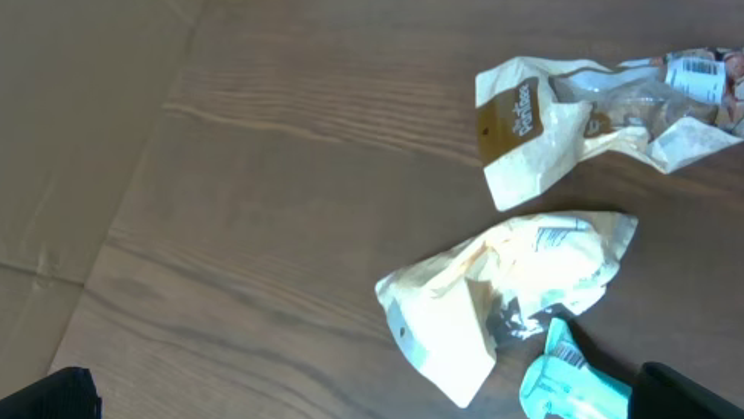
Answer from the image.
The lateral shift required before the jaws line up with the cream packet at 666,107 is 25.2 cm to the right.
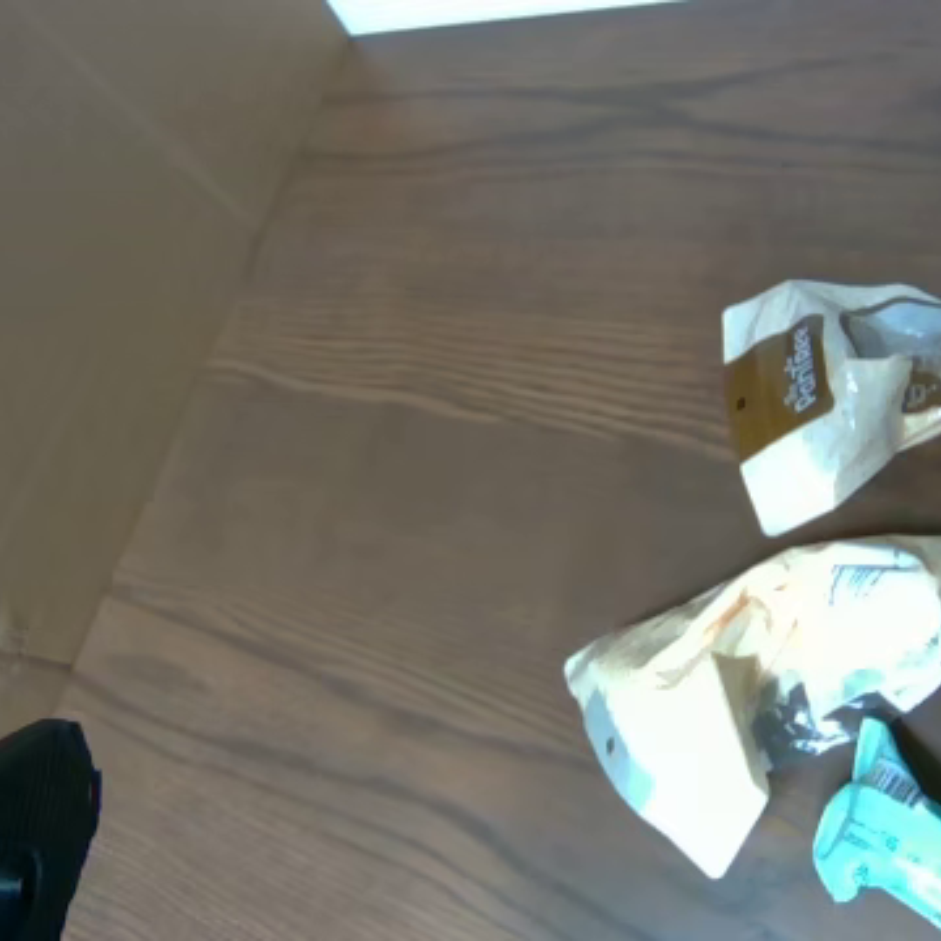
The lateral shift required before the jaws line up with the cream packet at 730,688 is 10.5 cm to the right.
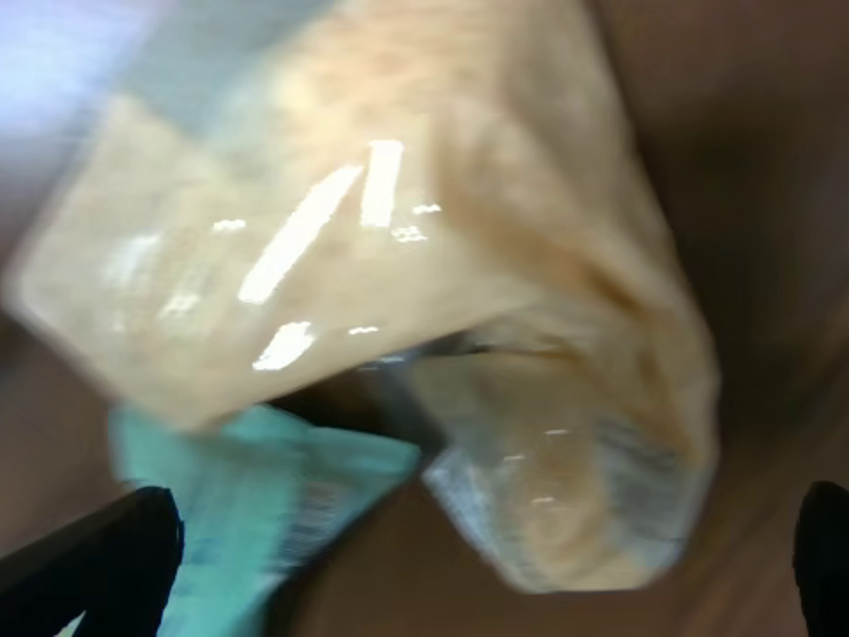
The lateral shift required before the jaws line up with the teal packet at 273,480 is 4.4 cm to the left.
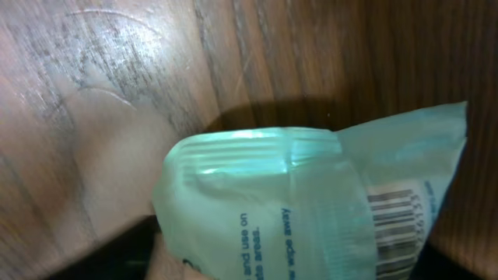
The lateral shift required before the jaws line up with the teal packet at 272,211 is 0.6 cm to the right.
